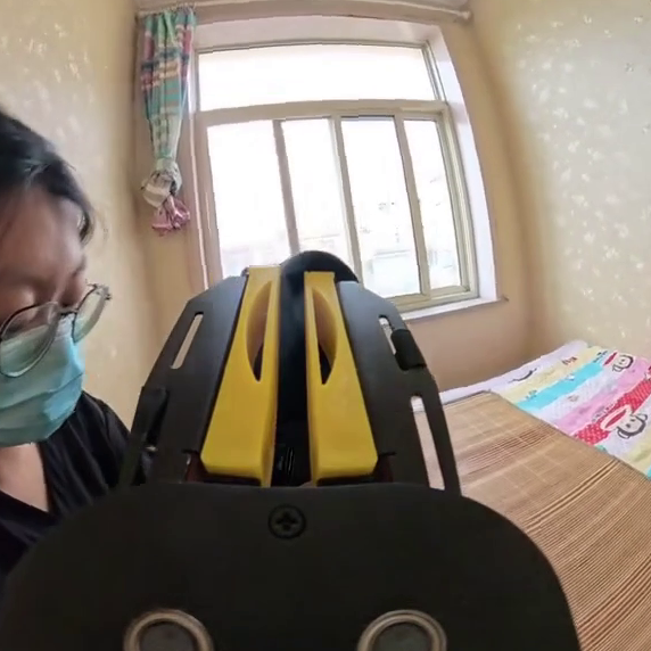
Q1. Are the camera and the surface at (450, 203) separated by more than 4 m?
[1] Yes
[2] No
A1. 2

Q2. How far is the surface at (508, 91) from where the picture was taken?
[1] 1.81 m
[2] 1.14 m
[3] 2.86 m
[4] 4.53 m
A2. 1

Q3. How far from the camera would you say the surface at (237, 133) is?
[1] 0.51 m
[2] 0.99 m
[3] 0.26 m
[4] 1.93 m
A3. 4

Q4. Tell me how far into the scene the surface at (278, 46) sits, measured from the camera.
[1] 1.18 m
[2] 2.97 m
[3] 0.75 m
[4] 1.87 m
A4. 4

Q5. Distance from the surface at (278, 46) to the surface at (54, 82)?
[1] 0.62 m
[2] 1.08 m
[3] 1.87 m
[4] 0.36 m
A5. 3

